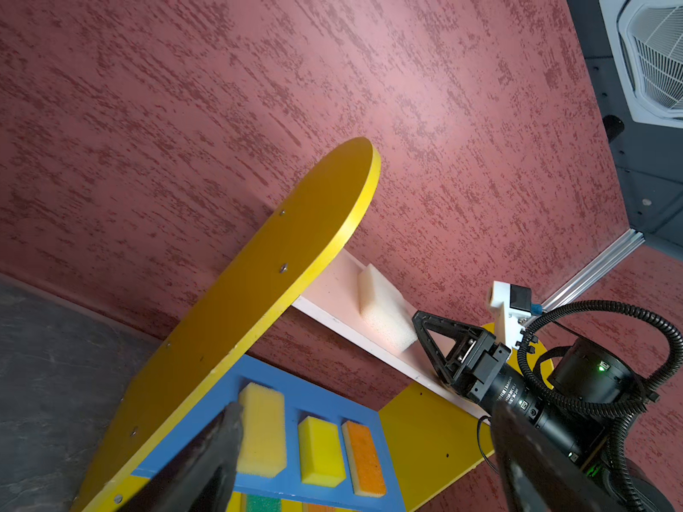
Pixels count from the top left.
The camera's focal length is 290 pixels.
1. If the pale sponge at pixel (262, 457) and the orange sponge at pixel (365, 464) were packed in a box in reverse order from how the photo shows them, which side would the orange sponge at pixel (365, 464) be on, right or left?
left
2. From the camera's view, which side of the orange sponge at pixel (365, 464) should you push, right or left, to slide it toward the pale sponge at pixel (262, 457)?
right
